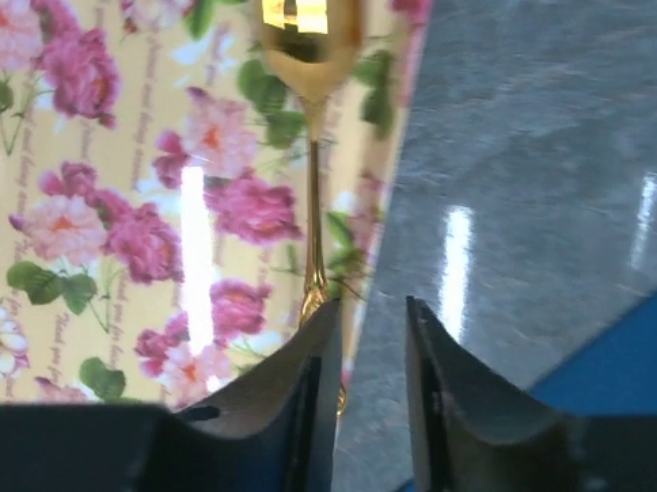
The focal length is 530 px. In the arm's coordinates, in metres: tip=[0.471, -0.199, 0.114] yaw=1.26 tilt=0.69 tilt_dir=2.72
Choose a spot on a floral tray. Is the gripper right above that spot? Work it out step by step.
Floral tray: at (121, 171)
Where the gripper would land: (356, 254)
Gap right in the image ≈ -0.096 m
Gap up in the image ≈ 0.036 m
Image right, in the arm's axes = (cos(yaw), sin(yaw)) = (cos(1.26), sin(1.26)) = (0.306, 0.952)
Image up, in the arm's axes = (-sin(yaw), cos(yaw)) = (-0.952, 0.306)
Move = gap right × image right + gap up × image up = -0.096 × (0.306, 0.952) + 0.036 × (-0.952, 0.306) = (-0.064, -0.080) m
Target = tip + move = (0.471, -0.199) + (-0.064, -0.080) = (0.407, -0.279) m
Length of the move = √((-0.064)² + (-0.080)²) = 0.102 m
Lined up (within 0.02 m)? 0.102 ≥ 0.02, so no
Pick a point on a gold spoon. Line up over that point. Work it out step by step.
Gold spoon: at (306, 7)
Where the gripper would land: (356, 254)
Gap right in the image ≈ -0.019 m
Gap up in the image ≈ 0.097 m
Image right, in the arm's axes = (cos(yaw), sin(yaw)) = (cos(1.26), sin(1.26)) = (0.306, 0.952)
Image up, in the arm's axes = (-sin(yaw), cos(yaw)) = (-0.952, 0.306)
Move = gap right × image right + gap up × image up = -0.019 × (0.306, 0.952) + 0.097 × (-0.952, 0.306) = (-0.098, 0.012) m
Target = tip + move = (0.471, -0.199) + (-0.098, 0.012) = (0.373, -0.187) m
Length of the move = √((-0.098)² + 0.012²) = 0.099 m
Lined up before the move (within 0.02 m)? 0.099 ≥ 0.02, so no
